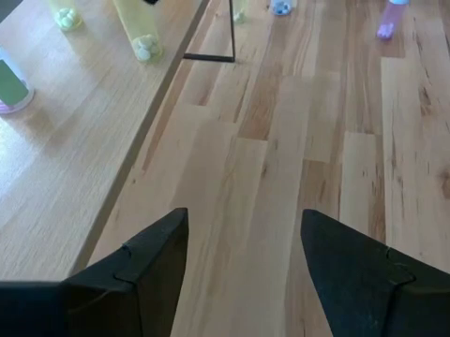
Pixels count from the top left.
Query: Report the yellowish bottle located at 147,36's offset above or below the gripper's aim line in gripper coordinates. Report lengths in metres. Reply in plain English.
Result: The up/down move of the end effector in its own frame that lines it up with the yellowish bottle located at 147,36 is 0.074 m up.
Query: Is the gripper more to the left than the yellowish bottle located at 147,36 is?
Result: no
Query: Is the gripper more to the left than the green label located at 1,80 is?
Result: no
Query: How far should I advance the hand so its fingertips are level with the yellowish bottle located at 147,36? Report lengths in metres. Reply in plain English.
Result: Along the gripper's pointing direction, the yellowish bottle located at 147,36 lies ahead of the fingertips by 0.173 m.
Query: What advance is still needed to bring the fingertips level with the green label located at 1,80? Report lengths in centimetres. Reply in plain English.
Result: Depth-wise, along the approach, the green label located at 1,80 lies in front of the fingers by 11.9 cm.
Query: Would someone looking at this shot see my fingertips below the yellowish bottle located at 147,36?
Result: Yes.
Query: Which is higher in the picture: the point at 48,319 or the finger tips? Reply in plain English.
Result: The finger tips are higher in the picture.
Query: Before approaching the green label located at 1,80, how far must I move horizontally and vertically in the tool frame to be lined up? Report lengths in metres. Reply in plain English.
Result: The in-plane displacement from the gripper axis to the green label located at 1,80 amounts to 0.163 m left and 0.044 m up.
